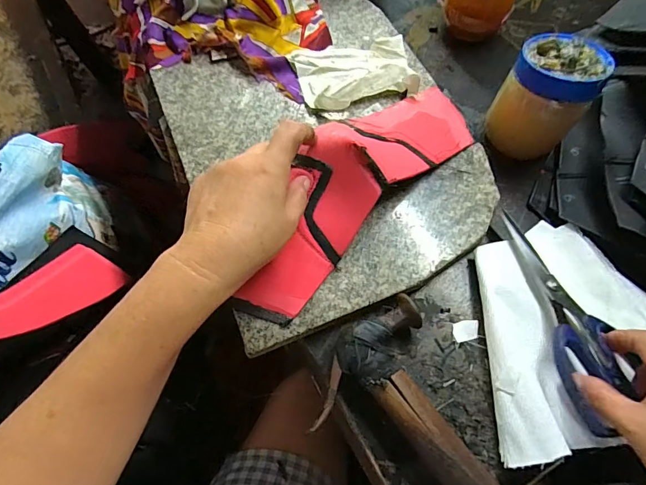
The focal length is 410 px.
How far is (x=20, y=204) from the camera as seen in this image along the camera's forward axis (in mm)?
450

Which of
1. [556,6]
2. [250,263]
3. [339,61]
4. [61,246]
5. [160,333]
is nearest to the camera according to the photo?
[160,333]

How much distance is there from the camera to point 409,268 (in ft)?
1.114

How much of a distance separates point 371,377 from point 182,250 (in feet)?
0.513

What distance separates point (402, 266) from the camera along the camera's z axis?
13.42 inches

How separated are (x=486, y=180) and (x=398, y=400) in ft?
0.716

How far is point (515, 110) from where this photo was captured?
0.381m

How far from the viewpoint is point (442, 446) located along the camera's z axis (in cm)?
27.3

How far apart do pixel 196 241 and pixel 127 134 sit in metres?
0.655

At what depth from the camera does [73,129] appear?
63.2 centimetres

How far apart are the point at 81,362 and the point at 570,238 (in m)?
0.390

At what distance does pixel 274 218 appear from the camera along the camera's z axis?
0.276m

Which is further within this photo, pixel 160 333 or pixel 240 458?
pixel 240 458

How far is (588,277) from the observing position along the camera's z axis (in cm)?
35.5

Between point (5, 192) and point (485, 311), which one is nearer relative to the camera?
point (485, 311)

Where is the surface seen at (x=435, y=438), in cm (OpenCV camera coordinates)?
(7.5, 13.1, 27.5)

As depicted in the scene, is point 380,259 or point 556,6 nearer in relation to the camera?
point 380,259

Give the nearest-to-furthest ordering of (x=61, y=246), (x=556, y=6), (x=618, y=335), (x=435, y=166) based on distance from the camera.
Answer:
(x=618, y=335), (x=435, y=166), (x=61, y=246), (x=556, y=6)

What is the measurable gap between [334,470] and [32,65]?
0.881 metres

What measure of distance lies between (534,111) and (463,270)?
154mm

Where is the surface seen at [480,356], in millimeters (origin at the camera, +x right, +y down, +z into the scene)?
(125, 90, 328)

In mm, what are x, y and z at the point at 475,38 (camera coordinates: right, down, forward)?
(182, -243, 492)

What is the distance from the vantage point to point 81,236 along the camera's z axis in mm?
495
